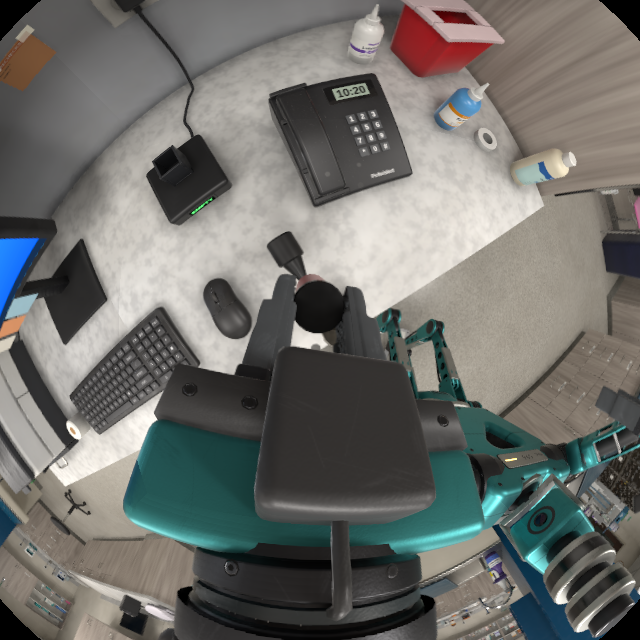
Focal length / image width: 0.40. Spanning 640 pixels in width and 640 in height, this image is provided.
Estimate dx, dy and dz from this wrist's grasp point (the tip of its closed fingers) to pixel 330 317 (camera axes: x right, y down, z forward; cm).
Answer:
(0.8, 1.1, -1.6)

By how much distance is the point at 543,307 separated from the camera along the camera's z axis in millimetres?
1465

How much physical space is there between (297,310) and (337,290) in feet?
0.08

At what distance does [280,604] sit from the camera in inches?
1.00

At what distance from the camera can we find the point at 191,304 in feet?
1.38

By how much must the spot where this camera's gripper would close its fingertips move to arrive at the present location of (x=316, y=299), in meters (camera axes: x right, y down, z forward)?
(0.000, 0.002, -0.019)

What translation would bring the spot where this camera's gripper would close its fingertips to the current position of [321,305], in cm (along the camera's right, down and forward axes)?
(0.3, 0.5, -1.8)

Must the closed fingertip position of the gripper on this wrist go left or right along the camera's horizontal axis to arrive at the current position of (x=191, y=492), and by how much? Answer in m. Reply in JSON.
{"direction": "left", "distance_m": 0.026}

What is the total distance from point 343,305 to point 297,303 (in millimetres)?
25

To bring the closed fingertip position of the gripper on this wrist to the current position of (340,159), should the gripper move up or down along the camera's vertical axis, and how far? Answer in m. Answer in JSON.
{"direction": "up", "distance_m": 0.242}

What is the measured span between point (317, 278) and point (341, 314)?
40mm

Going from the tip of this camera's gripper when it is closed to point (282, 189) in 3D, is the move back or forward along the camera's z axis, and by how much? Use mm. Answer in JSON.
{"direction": "forward", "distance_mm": 230}

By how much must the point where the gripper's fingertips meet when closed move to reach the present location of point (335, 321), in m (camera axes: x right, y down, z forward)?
(0.010, 0.014, -0.015)

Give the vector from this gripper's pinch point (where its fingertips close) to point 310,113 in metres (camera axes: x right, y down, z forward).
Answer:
(-0.012, -0.279, 0.122)

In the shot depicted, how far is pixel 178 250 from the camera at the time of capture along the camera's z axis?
0.40 m

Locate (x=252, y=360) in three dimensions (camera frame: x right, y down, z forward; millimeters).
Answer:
(-25, 15, 90)

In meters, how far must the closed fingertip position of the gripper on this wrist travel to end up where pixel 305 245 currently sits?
0.28

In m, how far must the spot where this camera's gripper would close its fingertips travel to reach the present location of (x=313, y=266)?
0.28

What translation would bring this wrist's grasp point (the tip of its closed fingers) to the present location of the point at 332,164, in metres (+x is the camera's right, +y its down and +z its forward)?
(0.020, -0.212, 0.165)

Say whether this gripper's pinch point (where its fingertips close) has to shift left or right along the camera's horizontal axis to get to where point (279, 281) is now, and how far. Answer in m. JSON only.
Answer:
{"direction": "left", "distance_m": 0.020}
